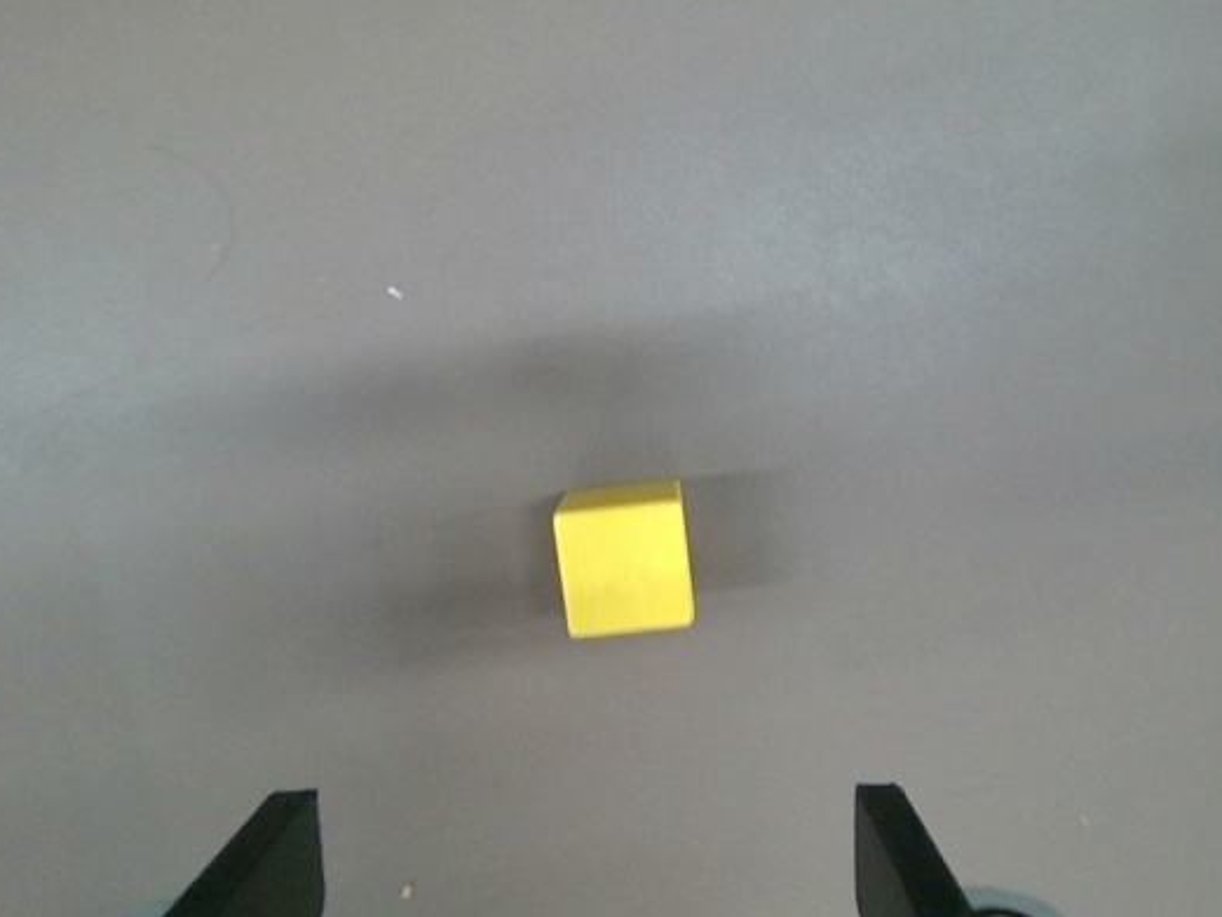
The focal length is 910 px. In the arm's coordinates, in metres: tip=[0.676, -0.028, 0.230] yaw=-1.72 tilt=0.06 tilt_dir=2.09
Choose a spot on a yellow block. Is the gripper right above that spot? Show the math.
Yellow block: pixel (620, 538)
Spot straight below the gripper: (638, 555)
Offset right in the picture: about -0.007 m
Offset up in the picture: about 0.007 m
Picture right, in the arm's axes = (cos(yaw), sin(yaw)) = (cos(-1.72), sin(-1.72)) = (-0.149, -0.989)
Picture up, in the arm's axes = (-sin(yaw), cos(yaw)) = (0.989, -0.149)
Move = offset right * picture right + offset up * picture up = -0.007 * (-0.149, -0.989) + 0.007 * (0.989, -0.149) = (0.008, 0.006) m
New position = tip + move = (0.676, -0.028) + (0.008, 0.006) = (0.684, -0.022) m
Length of the move = sqrt(0.008^2 + 0.006^2) = 0.010 m
Lined up (within 0.02 m)? 0.010 < 0.02, so yes
